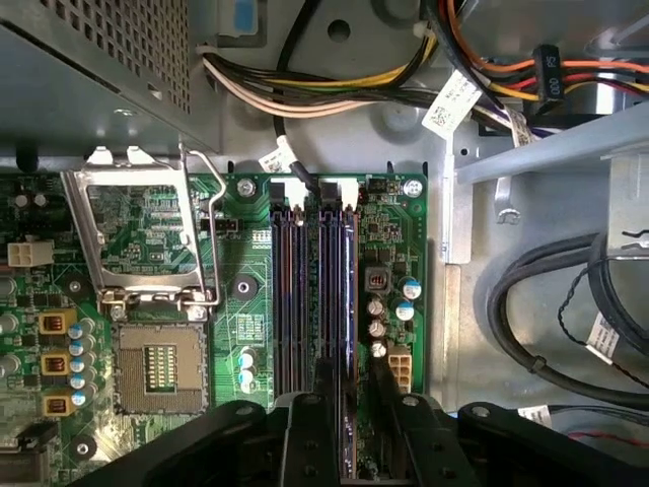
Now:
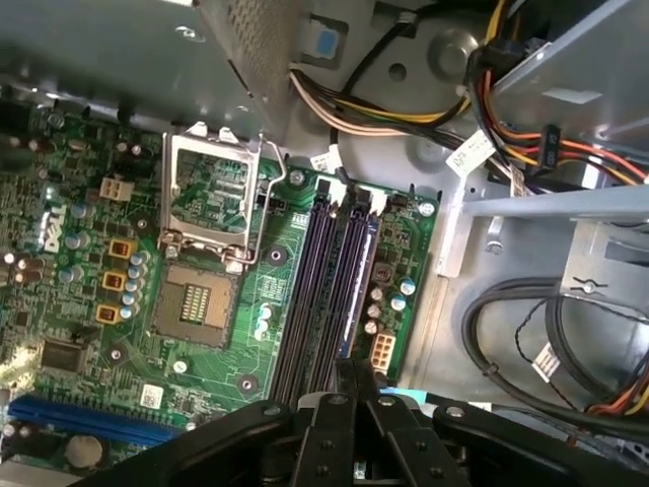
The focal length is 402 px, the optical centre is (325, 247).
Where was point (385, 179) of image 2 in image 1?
[355, 163]
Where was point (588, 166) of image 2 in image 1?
[601, 87]
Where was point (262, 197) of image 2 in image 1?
[206, 221]
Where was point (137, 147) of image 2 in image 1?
[40, 196]
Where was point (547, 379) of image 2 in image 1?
[609, 361]
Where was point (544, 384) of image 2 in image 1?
[606, 367]
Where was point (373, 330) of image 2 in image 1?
[382, 352]
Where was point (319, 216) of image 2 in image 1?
[283, 228]
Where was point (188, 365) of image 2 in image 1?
hidden
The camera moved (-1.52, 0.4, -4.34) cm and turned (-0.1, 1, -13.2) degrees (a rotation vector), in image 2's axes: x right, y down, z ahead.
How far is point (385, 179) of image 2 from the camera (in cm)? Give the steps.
In image 1: (355, 163)
Lens distortion: small
Without the rotation = (355, 163) rotated by (0.1, -1, 13.2) degrees = (366, 171)
Parallax in x = 366 - 385 = -19 px
Pixels from centre = 366 - 325 = 41 px
Depth = (focal length · move right - pixels from centre · move ahead) / parallax = (402 · (-1.52) - 41 · (-4.34)) / (-19) = (-611.04 - (-177.94)) / (-19) = -433.1 / (-19) = 22.8 cm
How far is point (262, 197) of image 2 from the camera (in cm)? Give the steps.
In image 1: (206, 221)
Lens distortion: small
Without the rotation = (206, 221) rotated by (0.1, -1, 13.2) degrees = (208, 193)
Parallax in x = 208 - 262 = -54 px
Pixels from centre = 208 - 325 = -117 px
Depth = (focal length · move right - pixels from centre · move ahead) / parallax = (402 · (-1.52) - (-117) · (-4.34)) / (-54) = (-611.04 - 507.78) / (-54) = -1118.82 / (-54) = 20.7 cm
